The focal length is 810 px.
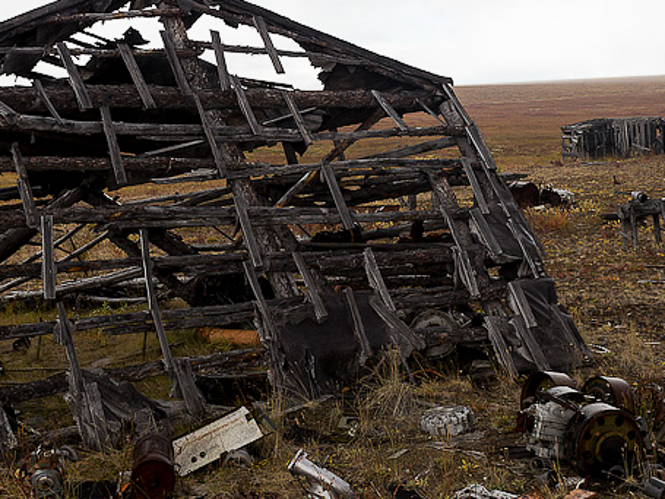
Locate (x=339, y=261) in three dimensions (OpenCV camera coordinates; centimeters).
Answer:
(7, 11, 873)

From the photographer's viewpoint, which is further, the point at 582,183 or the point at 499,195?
the point at 582,183

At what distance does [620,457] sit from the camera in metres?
6.28

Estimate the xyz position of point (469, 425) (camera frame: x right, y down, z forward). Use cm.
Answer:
(120, 153, 744)

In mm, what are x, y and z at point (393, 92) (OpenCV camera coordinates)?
(778, -2009, 10384)

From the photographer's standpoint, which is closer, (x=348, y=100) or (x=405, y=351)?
(x=405, y=351)

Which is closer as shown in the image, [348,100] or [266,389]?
[266,389]

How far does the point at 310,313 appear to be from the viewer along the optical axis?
8254mm

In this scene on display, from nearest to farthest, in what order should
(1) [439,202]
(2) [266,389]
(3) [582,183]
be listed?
(2) [266,389] < (1) [439,202] < (3) [582,183]

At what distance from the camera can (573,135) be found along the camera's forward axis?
1611 inches

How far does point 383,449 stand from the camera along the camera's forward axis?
7.05m

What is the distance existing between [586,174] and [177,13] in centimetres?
2670

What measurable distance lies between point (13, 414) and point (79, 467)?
2.89 ft

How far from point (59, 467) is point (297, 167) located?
4142 millimetres

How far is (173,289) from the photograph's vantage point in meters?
10.7

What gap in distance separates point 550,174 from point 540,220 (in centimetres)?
1377

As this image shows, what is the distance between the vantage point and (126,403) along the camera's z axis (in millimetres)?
7274

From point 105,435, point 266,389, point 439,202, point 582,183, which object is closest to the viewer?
point 105,435

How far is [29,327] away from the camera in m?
7.32

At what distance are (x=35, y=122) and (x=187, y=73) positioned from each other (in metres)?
1.87

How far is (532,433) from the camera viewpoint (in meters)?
6.77

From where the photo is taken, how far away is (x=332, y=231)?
36.4ft

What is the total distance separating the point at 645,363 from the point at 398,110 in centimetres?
413
